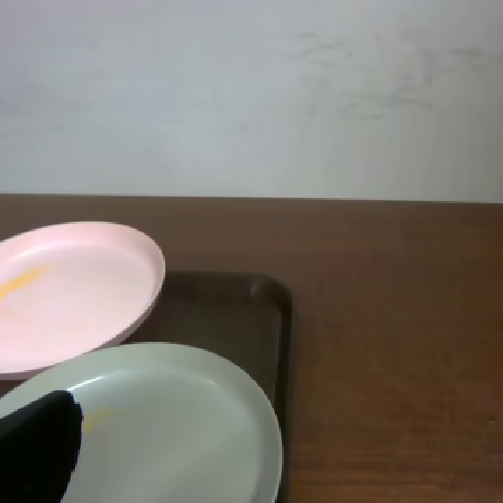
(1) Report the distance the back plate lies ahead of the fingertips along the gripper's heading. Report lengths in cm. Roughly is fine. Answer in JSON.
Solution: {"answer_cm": 28}
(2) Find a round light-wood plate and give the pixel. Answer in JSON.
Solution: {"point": null}
